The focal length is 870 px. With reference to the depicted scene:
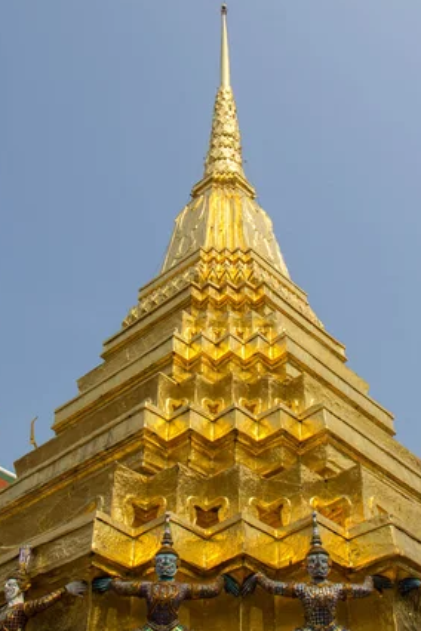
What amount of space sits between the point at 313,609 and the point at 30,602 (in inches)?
110

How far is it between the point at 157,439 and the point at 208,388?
1499 mm

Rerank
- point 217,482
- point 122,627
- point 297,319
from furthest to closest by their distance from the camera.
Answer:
point 297,319
point 217,482
point 122,627

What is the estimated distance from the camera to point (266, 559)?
9.15m

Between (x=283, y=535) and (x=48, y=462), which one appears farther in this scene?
(x=48, y=462)

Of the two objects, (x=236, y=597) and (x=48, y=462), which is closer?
(x=236, y=597)

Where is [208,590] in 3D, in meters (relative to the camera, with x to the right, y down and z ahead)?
(-0.02, 2.59, 8.30)

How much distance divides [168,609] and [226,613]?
1.11 metres

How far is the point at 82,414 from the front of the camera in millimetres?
15233

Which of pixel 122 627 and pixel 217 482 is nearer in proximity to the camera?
pixel 122 627

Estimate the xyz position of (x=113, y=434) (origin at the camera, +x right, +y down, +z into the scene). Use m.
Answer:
(-1.32, 1.62, 11.95)

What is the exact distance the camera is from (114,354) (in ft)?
57.2

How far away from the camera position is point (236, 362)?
13.6 metres

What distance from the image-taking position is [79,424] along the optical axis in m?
15.0

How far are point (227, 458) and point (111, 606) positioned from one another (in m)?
3.06

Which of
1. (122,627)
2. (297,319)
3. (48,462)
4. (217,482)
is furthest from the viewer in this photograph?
(297,319)

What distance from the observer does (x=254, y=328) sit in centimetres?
1464

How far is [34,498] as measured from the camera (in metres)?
12.6

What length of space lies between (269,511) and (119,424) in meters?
2.74

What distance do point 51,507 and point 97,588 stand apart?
9.75 feet

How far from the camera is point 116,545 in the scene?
912 centimetres

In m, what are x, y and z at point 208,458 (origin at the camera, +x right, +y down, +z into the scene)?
(-0.03, 1.90, 11.62)

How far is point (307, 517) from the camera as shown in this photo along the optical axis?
30.5 feet
